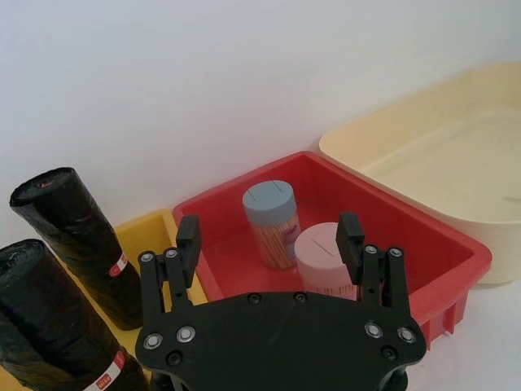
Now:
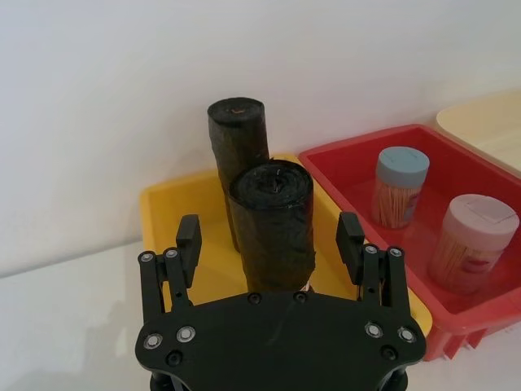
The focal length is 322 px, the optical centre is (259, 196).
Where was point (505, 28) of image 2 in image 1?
[363, 46]
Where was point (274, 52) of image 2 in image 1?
[103, 114]
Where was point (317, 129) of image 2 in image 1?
[186, 178]
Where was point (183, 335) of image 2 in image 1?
on the gripper
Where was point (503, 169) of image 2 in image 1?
[375, 185]
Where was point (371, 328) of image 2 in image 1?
on the gripper
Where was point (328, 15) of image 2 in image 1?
[153, 68]
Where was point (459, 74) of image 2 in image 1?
[332, 96]
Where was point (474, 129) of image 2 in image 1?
[370, 145]
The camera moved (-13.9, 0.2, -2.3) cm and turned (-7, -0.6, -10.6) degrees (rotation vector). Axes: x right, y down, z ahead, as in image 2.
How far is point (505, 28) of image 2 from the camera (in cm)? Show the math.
Same point in image 1: (363, 46)
Lens distortion: small
Corrected for the turn = (363, 46) rotated by (7, 0.6, 10.6) degrees = (405, 19)
Disparity in x = 405 − 505 = -100 px
Pixels from centre = 405 − 259 = 146 px
Depth = (focal length × move right − pixels from centre × move ahead) / disparity = (322 × (-13.9) − 146 × (-2.3)) / (-100) = (-4475.8 − (-335.8)) / (-100) = -4140 / (-100) = 41.4 cm
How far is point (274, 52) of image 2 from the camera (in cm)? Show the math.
Same point in image 1: (103, 114)
Lens distortion: small
Corrected for the turn = (103, 114) rotated by (7, 0.6, 10.6) degrees = (122, 43)
Disparity in x = 122 − 274 = -152 px
Pixels from centre = 122 − 259 = -137 px
Depth = (focal length × move right − pixels from centre × move ahead) / disparity = (322 × (-13.9) − (-137) × (-2.3)) / (-152) = (-4475.8 − 315.1) / (-152) = -4790.9 / (-152) = 31.5 cm
